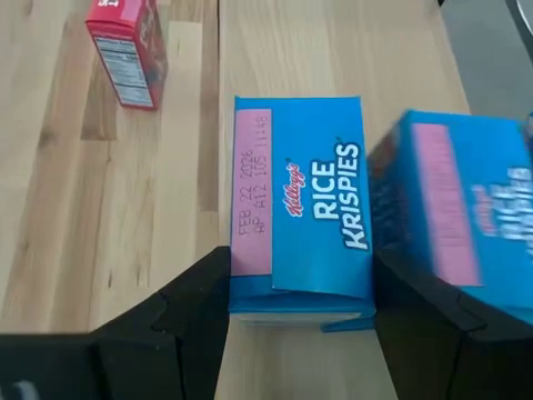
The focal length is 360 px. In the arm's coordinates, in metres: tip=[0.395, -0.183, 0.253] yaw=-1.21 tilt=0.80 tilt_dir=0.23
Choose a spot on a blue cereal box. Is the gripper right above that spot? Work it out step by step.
Blue cereal box: pixel (302, 228)
Spot straight below the gripper: (296, 263)
Error right in the picture: about -0.001 m
Error up in the picture: about 0.007 m
Picture right, in the arm's axes = (cos(yaw), sin(yaw)) = (cos(-1.21), sin(-1.21)) = (0.353, -0.936)
Picture up, in the arm's axes = (-sin(yaw), cos(yaw)) = (0.936, 0.353)
Move = error right * picture right + error up * picture up = -0.001 * (0.353, -0.936) + 0.007 * (0.936, 0.353) = (0.006, 0.003) m
New position = tip + move = (0.395, -0.183) + (0.006, 0.003) = (0.401, -0.180) m
Length of the move = sqrt(0.006^2 + 0.003^2) = 0.007 m
Lined up (within 0.02 m)? 0.007 < 0.02, so yes
